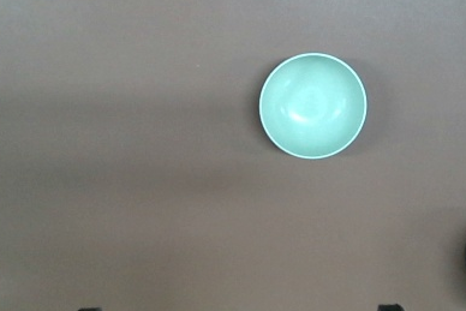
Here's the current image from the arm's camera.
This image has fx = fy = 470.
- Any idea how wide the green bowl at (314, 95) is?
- 14.1 cm.
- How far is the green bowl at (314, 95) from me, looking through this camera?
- 63.4 cm.
